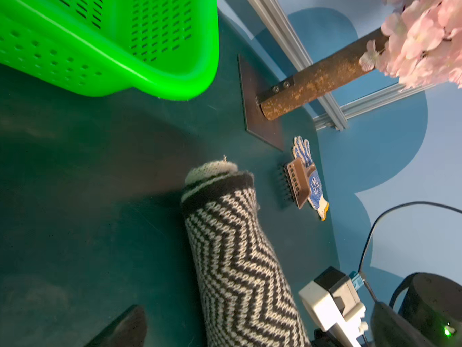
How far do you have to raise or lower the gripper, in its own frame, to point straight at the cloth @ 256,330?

down 89 mm

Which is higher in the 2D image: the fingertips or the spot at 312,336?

the fingertips

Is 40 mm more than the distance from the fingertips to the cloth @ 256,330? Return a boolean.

false

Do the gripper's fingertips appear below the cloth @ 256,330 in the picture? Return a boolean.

false

